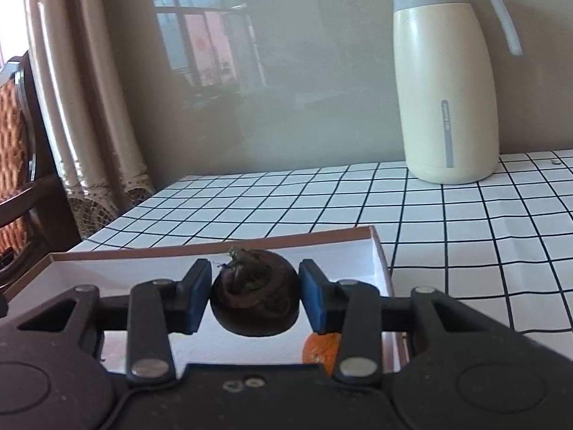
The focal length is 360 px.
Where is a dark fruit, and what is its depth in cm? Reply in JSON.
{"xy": [254, 296], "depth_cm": 11.6}
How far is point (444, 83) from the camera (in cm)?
33.9
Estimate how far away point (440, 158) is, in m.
0.369
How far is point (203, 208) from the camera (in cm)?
49.6
